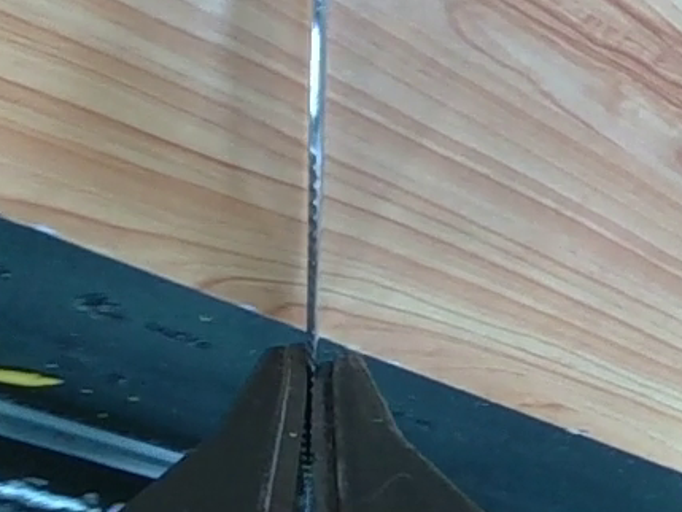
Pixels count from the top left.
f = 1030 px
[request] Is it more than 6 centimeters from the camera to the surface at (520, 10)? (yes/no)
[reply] Yes.
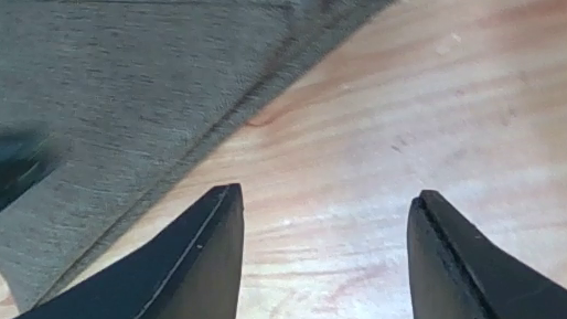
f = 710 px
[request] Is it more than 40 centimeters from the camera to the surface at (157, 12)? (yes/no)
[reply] No.
